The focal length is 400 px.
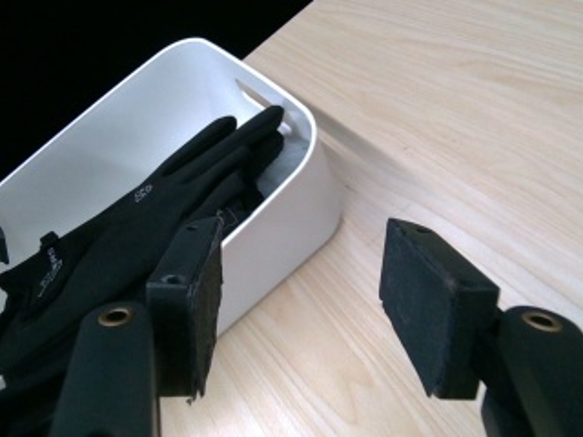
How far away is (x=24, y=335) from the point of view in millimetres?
199

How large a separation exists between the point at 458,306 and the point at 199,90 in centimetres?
33.0

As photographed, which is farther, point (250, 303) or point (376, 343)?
point (250, 303)

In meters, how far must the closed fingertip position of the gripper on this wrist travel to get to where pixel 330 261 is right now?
0.18

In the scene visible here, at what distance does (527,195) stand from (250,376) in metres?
0.22

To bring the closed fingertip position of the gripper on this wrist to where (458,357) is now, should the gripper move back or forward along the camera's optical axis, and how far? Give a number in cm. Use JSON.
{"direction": "back", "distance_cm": 3.8}

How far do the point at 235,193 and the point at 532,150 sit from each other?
0.21 m

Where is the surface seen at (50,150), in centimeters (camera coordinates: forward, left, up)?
(31.4, 20.0, 5.7)

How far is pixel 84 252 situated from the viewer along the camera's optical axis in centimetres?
23.1

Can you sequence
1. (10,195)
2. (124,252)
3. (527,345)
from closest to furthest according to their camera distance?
1. (527,345)
2. (124,252)
3. (10,195)

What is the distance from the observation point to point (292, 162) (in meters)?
0.26

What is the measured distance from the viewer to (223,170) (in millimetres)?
217

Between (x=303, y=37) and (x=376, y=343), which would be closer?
(x=376, y=343)

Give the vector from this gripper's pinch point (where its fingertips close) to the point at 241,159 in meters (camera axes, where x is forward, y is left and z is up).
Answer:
(0.107, 0.029, 0.040)

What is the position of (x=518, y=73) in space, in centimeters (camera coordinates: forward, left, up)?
(31.5, -17.3, 11.1)

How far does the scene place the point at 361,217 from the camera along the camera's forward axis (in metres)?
0.30

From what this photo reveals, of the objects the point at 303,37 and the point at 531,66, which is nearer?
the point at 531,66

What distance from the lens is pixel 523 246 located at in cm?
25.0

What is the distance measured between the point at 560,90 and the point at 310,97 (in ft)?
0.64

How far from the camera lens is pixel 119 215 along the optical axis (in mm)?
243

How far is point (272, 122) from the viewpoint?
0.25m

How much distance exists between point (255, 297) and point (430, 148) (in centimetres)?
17.2

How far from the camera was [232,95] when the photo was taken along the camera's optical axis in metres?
0.34

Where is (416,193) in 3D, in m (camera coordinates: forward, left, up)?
(0.291, -0.089, 0.018)

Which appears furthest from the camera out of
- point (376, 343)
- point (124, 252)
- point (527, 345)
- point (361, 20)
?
point (361, 20)

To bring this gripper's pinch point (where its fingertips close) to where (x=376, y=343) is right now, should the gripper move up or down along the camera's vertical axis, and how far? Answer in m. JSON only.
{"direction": "down", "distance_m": 0.071}

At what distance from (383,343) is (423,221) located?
88mm
